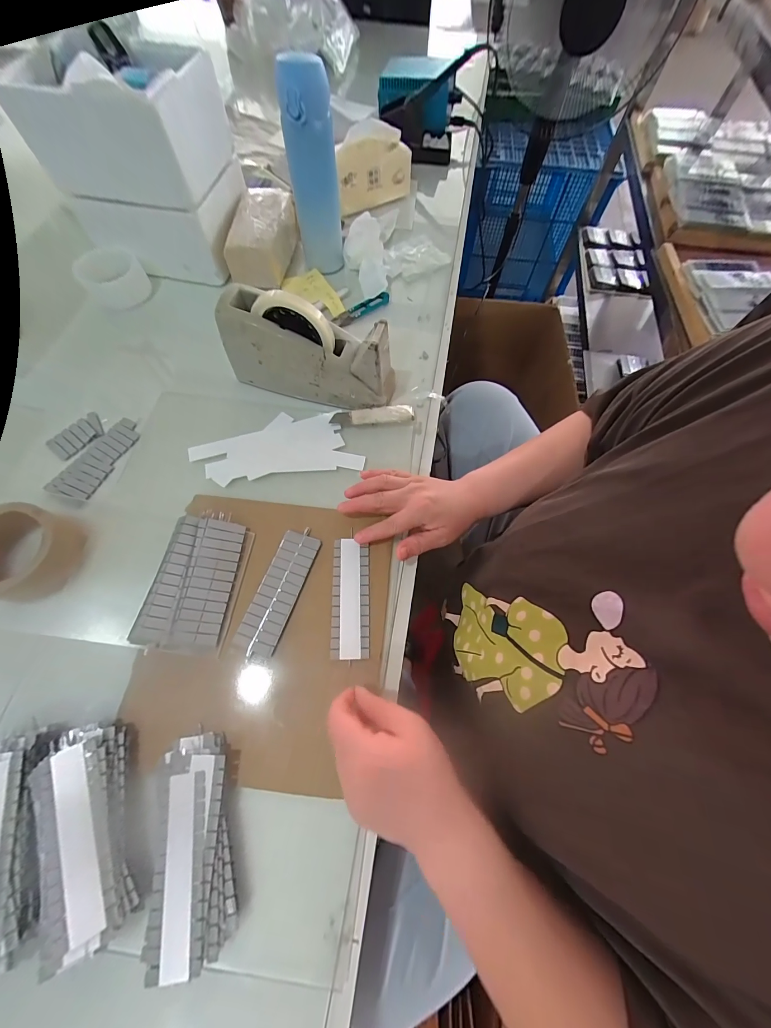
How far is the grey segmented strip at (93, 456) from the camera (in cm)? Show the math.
Endpoints: (135, 422), (61, 498)
Physical size ≈ 13.4 cm
Size in pixels = sqrt((135 - 61)^2 + (498 - 422)^2) = 106 px
Focal length ≈ 350 px
Distance = focal length * physical size / size in pixels = 350 * 13.4 / 106 = 44.2 cm
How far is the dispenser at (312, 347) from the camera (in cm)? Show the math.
Endpoints: (214, 319), (394, 371)
Physical size ≈ 23.5 cm
Size in pixels = sqrt((394 - 214)^2 + (371 - 319)^2) = 187 px
Distance = focal length * physical size / size in pixels = 350 * 23.5 / 187 = 44.0 cm
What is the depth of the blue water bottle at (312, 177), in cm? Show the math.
Endpoints: (300, 51), (319, 271)
Physical size ≈ 31.0 cm
Size in pixels = sqrt((319 - 300)^2 + (271 - 51)^2) = 221 px
Distance = focal length * physical size / size in pixels = 350 * 31.0 / 221 = 49.1 cm
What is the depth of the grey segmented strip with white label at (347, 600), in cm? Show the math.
Endpoints: (350, 537), (350, 661)
Physical size ≈ 13.1 cm
Size in pixels = 661 - 537 = 124 px
Distance = focal length * physical size / size in pixels = 350 * 13.1 / 124 = 37.0 cm
